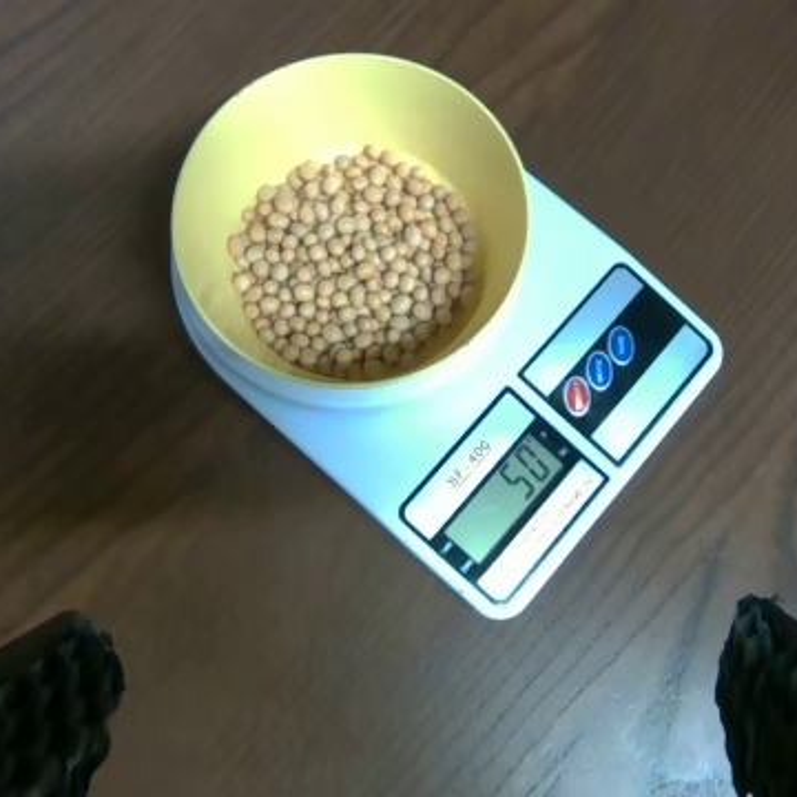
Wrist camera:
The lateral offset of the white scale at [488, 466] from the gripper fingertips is 26 mm to the right.
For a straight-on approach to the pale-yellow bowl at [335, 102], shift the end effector 33 mm to the left and 54 mm up.
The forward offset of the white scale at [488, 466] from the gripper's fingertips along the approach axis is 174 mm.
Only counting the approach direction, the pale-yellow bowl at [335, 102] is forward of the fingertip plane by 219 mm.
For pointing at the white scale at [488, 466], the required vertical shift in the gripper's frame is down.
